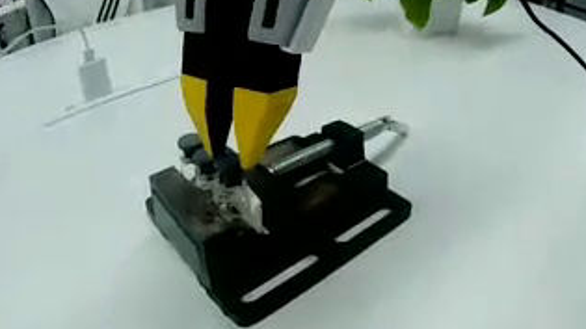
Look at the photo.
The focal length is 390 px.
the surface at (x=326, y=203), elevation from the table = 1.0 inches
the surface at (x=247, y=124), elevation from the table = 3.9 inches
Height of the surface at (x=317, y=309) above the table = 0.0 inches
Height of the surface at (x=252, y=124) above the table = 3.9 inches
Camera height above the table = 7.2 inches
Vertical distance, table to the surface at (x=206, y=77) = 4.6 inches
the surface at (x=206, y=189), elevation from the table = 1.9 inches
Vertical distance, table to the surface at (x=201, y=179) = 2.0 inches
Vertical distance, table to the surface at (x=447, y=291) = 0.0 inches
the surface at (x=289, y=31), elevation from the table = 5.6 inches
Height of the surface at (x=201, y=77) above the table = 4.6 inches
